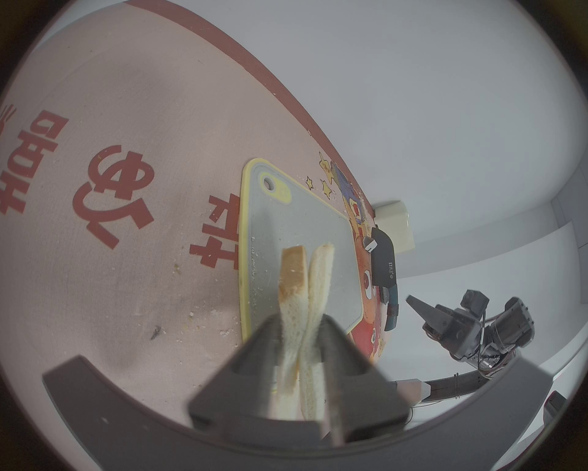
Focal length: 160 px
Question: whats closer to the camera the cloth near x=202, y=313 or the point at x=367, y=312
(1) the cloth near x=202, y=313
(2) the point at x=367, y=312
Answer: 1

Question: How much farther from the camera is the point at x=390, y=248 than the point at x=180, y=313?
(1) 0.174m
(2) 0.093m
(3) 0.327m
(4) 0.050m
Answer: 3

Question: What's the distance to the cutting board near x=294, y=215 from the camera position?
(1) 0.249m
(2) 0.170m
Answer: 2

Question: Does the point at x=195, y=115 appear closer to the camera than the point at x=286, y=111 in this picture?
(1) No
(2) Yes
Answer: 2

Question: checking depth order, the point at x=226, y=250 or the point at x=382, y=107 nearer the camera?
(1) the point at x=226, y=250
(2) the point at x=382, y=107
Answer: 1

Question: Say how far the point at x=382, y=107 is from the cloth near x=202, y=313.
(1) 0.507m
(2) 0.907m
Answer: 1

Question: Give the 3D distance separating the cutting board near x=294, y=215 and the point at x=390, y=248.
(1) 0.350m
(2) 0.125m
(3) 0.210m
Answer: 1

